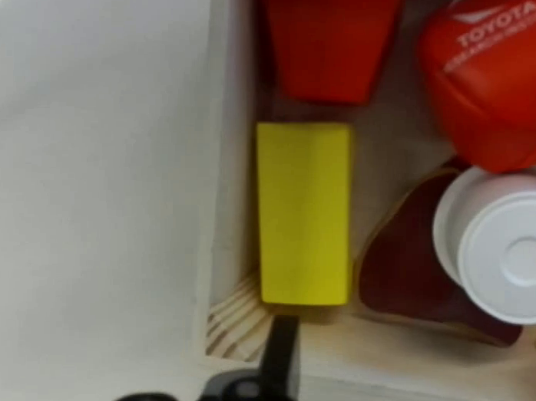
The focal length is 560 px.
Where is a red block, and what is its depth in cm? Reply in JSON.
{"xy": [332, 47], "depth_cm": 16.0}
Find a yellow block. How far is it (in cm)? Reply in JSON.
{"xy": [303, 215], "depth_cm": 17.8}
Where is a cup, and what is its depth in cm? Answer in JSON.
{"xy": [529, 260], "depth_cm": 15.0}
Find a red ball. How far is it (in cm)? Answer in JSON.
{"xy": [517, 87], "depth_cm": 14.9}
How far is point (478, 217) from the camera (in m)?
0.148
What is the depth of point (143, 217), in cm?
22.9
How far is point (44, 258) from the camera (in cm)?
23.8
